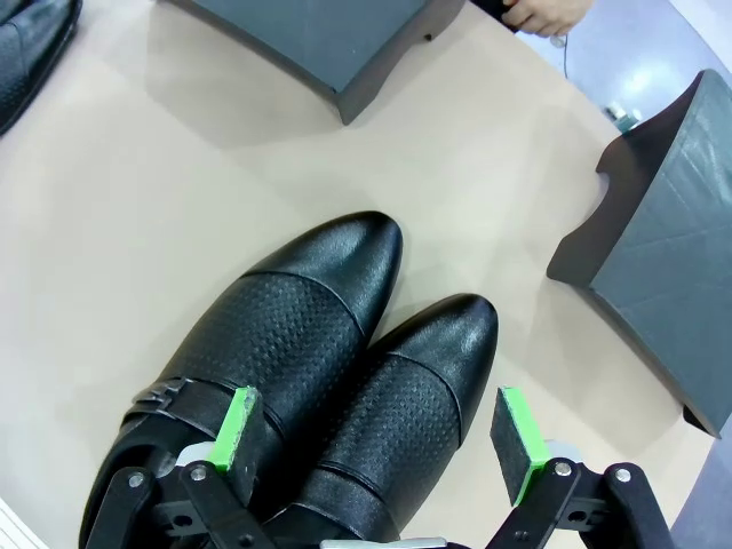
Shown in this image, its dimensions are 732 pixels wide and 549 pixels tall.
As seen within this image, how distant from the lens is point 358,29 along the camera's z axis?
0.221 meters

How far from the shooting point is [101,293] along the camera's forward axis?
241 millimetres

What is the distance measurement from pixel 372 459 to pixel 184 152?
23.4cm

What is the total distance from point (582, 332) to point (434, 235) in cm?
14.4

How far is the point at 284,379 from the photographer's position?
0.630ft

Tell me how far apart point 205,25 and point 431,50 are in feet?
0.635

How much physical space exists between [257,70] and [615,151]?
31.0 cm

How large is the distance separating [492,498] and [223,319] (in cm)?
22.4

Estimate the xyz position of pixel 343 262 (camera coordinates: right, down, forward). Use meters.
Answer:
(-0.013, -0.011, 0.230)

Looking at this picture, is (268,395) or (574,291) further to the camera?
(574,291)

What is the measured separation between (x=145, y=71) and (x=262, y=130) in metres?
0.119

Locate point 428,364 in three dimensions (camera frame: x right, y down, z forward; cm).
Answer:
(3.4, 4.5, 22.3)

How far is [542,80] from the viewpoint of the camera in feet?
1.084

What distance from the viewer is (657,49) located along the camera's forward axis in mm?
1552

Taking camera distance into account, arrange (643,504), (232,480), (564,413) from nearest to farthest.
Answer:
(643,504) → (232,480) → (564,413)

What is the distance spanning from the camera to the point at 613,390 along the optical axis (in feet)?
0.965

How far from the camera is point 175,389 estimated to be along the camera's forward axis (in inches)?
6.96

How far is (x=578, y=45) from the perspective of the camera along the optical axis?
4.700 feet

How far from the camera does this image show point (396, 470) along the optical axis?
7.45 inches

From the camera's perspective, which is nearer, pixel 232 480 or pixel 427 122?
pixel 232 480

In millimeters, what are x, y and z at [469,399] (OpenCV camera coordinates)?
(61, 69, 233)

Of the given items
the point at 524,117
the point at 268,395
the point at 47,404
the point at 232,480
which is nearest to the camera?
the point at 232,480

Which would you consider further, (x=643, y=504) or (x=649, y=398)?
(x=649, y=398)
